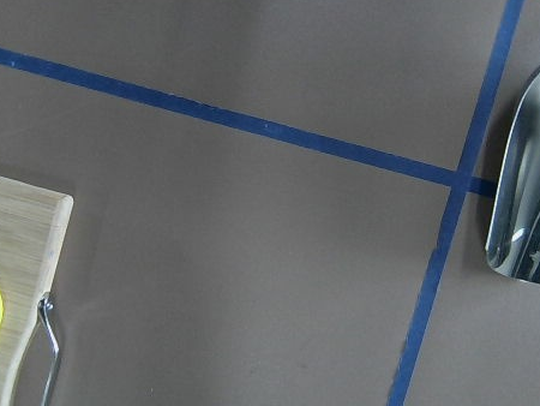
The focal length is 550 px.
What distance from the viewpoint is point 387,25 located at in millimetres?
344

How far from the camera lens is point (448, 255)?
13.97 inches

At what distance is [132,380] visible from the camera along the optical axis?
0.355m

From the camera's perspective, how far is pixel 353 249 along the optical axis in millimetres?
353

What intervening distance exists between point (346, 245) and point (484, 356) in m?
0.113

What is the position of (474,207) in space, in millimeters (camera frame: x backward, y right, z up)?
(-353, 128, -3)

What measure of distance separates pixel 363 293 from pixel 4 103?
256 mm

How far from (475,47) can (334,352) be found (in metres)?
0.211

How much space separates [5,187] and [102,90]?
0.273 ft

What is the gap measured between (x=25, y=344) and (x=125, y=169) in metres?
0.123

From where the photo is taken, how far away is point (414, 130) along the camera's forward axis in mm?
349

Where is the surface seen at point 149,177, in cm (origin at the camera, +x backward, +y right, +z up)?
(-34.7, -7.6, 1.6)

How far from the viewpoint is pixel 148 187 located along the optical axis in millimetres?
348

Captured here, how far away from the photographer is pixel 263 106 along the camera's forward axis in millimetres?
346

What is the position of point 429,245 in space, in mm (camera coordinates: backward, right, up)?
(-354, 100, -27)

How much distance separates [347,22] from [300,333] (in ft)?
0.648

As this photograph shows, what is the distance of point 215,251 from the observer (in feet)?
1.153

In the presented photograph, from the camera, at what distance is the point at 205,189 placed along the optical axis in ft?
1.144
